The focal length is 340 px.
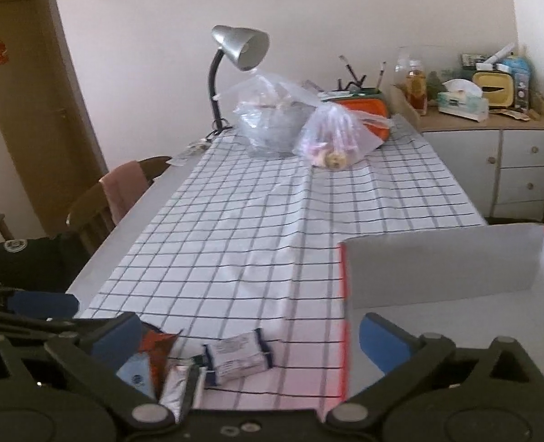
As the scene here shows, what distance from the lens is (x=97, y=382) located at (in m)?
0.060

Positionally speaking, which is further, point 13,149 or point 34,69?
point 34,69

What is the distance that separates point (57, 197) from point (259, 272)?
244.7 cm

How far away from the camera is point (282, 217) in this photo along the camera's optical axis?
0.657m

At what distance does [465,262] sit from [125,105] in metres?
1.368

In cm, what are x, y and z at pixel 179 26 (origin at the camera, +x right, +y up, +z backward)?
(-34.1, 74.7, -110.9)

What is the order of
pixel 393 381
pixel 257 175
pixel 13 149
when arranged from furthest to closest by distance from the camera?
1. pixel 13 149
2. pixel 257 175
3. pixel 393 381

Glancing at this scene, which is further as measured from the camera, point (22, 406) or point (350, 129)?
point (350, 129)

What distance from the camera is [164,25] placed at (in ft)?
3.630

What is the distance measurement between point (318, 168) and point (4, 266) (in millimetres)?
888

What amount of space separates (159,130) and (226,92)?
21.68 inches

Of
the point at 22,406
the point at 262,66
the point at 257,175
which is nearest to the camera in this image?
the point at 22,406

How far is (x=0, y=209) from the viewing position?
65.95 inches

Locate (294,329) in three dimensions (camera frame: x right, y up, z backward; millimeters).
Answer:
(29, -137, -414)

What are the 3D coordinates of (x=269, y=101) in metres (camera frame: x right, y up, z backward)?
(-0.006, 0.330, -0.896)

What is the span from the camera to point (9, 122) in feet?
5.849

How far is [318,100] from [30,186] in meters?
2.207

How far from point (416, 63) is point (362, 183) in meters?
0.549

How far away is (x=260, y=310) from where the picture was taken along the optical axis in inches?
17.91

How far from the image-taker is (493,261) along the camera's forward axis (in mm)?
357

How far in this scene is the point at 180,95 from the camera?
1.254 meters

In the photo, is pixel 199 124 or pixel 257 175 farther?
pixel 199 124

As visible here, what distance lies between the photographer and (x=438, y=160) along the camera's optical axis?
2.476 feet
